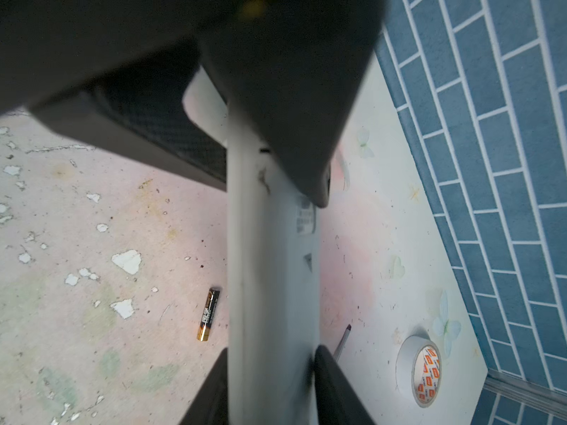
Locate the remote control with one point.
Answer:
(268, 275)

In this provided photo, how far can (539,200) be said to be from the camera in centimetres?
39.1

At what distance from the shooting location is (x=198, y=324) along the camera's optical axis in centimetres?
21.7

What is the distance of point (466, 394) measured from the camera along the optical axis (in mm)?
500

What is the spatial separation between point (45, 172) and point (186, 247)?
0.114 metres

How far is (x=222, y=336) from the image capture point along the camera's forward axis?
0.229 metres

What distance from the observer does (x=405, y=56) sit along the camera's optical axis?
0.429 meters

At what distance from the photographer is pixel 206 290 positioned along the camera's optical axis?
224 millimetres

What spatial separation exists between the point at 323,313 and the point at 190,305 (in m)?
0.168

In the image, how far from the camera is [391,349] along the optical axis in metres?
0.375

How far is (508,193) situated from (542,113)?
11.9cm

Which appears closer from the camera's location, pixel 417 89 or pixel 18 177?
pixel 18 177

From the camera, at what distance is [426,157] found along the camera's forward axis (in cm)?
47.9

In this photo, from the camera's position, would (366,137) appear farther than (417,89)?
No

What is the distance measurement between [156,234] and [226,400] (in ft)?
0.562

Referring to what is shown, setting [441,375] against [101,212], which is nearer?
[101,212]

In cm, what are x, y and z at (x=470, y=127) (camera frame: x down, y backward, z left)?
(-12.9, -41.0, -30.1)

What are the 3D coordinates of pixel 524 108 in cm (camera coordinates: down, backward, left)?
(-13.6, -35.8, -33.5)
